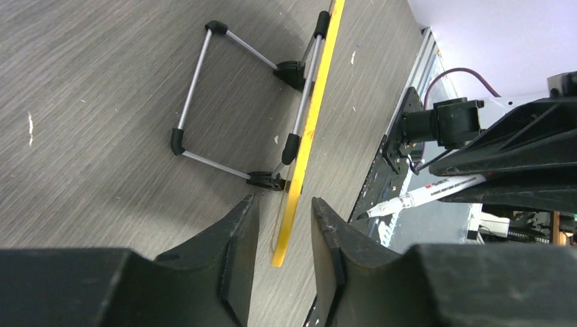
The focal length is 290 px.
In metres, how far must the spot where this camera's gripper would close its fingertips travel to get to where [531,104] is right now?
0.174

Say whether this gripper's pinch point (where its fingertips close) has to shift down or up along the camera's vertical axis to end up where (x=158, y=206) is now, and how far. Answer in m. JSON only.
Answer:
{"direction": "down", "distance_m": 0.021}

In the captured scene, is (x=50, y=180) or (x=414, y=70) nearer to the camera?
(x=50, y=180)

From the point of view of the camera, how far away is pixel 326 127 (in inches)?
17.74

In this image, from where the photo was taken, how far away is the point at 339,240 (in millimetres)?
87

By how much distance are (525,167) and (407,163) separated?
1.540 ft

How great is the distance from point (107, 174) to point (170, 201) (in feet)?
0.197

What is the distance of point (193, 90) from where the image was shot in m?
0.304

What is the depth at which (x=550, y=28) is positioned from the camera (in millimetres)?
619

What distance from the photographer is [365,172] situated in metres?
0.518

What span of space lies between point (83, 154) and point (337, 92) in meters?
0.357

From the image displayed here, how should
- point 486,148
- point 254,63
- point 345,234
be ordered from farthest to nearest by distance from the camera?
point 254,63 > point 486,148 > point 345,234

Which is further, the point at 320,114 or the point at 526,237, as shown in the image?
the point at 526,237

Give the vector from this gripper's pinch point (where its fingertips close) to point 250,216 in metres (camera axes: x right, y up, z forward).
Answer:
(-0.012, -0.002, -0.033)

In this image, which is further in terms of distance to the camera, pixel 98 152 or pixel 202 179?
pixel 202 179

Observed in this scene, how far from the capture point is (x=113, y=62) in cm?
25.9

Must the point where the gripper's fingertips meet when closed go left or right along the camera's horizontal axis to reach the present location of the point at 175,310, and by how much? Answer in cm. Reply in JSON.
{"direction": "left", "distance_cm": 1.7}

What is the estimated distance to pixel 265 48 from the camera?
0.374m

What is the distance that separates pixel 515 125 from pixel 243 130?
256mm

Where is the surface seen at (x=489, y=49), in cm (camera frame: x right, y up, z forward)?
(48.9, 28.1, 70.6)

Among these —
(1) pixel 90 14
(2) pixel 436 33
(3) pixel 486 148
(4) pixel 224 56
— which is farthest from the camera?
(2) pixel 436 33

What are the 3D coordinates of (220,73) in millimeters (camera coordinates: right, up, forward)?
(-76, 103, 330)

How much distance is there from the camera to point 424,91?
0.697m

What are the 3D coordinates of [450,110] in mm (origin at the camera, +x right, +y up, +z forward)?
(279, 95, 503)

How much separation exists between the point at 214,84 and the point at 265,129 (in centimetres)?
8.2

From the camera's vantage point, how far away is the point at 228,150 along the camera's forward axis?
33.3cm

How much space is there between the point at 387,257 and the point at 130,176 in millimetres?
254
